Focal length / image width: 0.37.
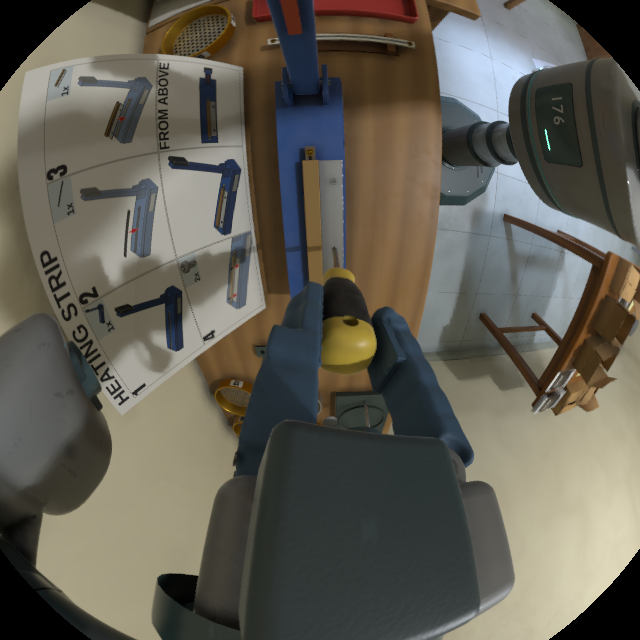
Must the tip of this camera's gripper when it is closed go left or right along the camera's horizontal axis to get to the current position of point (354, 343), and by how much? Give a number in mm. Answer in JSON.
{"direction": "right", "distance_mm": 18}

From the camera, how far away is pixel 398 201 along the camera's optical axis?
0.318 meters

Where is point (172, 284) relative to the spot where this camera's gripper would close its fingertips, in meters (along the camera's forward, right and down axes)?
(0.101, -0.180, -0.035)

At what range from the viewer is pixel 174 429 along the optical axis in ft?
1.307

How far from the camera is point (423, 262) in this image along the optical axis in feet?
1.218

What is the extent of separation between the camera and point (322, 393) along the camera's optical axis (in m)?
0.559

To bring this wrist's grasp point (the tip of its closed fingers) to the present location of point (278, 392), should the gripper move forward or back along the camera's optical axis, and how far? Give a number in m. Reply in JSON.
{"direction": "back", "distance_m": 0.084}

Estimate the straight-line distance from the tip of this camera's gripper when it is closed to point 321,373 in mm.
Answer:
391

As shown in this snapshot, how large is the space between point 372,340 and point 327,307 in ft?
0.104

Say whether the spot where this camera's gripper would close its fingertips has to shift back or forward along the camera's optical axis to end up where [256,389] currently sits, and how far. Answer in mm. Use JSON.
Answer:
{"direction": "back", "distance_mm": 86}

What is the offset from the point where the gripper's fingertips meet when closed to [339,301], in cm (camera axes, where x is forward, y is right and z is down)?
(-1.7, 1.3, -0.2)

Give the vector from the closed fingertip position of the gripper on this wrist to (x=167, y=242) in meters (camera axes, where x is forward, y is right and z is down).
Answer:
(0.079, -0.178, -0.083)

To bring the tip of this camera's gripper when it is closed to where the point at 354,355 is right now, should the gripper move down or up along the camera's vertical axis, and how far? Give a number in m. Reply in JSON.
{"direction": "down", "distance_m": 0.025}

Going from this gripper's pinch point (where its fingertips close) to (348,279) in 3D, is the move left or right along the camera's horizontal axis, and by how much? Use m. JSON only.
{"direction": "right", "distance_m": 0.023}

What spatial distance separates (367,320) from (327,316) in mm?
21

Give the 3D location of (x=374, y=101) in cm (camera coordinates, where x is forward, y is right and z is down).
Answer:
(23.2, 7.8, -31.5)

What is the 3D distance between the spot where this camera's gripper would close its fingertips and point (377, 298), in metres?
0.284

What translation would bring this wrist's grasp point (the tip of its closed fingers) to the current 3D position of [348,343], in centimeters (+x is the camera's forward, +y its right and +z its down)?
(-4.1, 1.5, 1.9)

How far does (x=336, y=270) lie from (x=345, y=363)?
3.60 inches

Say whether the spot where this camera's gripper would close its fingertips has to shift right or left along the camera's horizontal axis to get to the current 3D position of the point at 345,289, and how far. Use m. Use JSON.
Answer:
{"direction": "right", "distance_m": 0.018}
